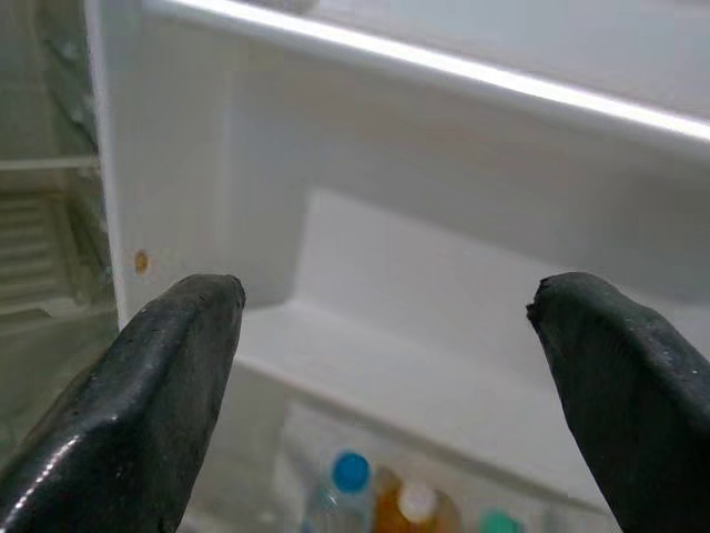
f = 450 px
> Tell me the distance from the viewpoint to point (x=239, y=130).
26 cm.
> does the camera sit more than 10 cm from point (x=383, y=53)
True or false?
True.
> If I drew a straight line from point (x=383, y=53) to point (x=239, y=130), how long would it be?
11 cm.
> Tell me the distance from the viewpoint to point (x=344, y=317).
30 cm.
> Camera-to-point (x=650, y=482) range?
6 cm.
